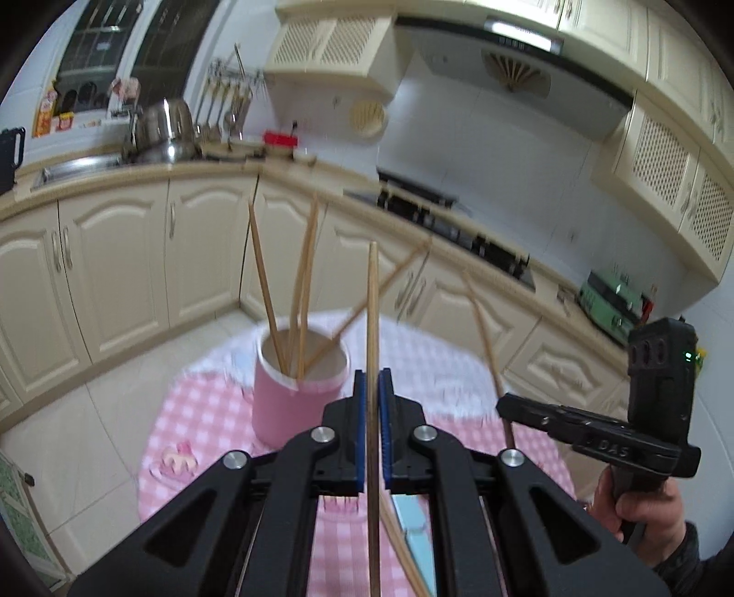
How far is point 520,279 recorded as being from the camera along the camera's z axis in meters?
0.840

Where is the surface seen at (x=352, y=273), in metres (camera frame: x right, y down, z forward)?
(-0.064, -0.120, 1.008)

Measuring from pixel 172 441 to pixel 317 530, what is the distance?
6.36 inches

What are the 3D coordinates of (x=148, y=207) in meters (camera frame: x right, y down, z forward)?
(-0.749, -0.339, 0.695)

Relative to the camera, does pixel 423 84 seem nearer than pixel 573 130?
No

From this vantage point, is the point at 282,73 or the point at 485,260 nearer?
the point at 485,260

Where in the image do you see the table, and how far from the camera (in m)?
(207, 413), 0.247 m

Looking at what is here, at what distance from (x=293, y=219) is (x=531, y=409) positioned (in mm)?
1071

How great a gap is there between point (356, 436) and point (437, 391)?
0.346 meters

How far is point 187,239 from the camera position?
0.925 meters

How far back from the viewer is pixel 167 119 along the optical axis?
2.374 feet

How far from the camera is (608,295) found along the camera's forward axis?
0.728m

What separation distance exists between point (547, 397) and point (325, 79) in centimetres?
181.7

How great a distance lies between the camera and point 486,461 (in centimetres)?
7.0

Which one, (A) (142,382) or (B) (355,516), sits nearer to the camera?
(B) (355,516)

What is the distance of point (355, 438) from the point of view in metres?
0.078

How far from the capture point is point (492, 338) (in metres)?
0.833

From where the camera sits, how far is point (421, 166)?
50.77 inches

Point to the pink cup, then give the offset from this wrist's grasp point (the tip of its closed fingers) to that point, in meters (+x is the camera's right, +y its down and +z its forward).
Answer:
[298, 400], offset (-0.054, 0.036, 0.072)
